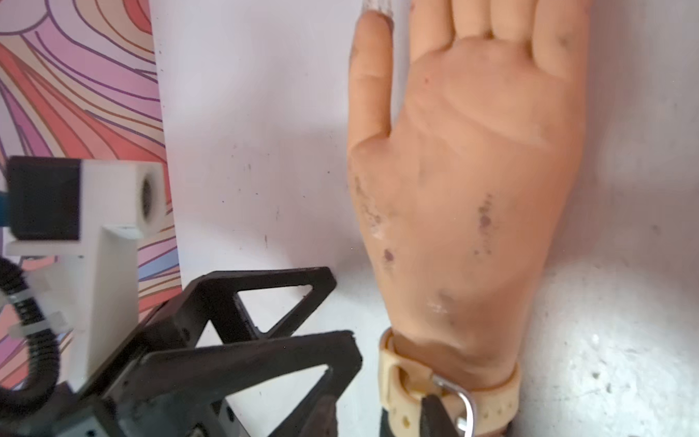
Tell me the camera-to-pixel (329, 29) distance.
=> About 0.199 m.
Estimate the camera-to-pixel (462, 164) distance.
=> About 0.107 m.
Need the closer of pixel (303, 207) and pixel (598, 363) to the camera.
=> Pixel (598, 363).
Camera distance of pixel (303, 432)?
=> About 0.081 m.
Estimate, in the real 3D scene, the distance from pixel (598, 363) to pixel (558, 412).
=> About 0.028 m.
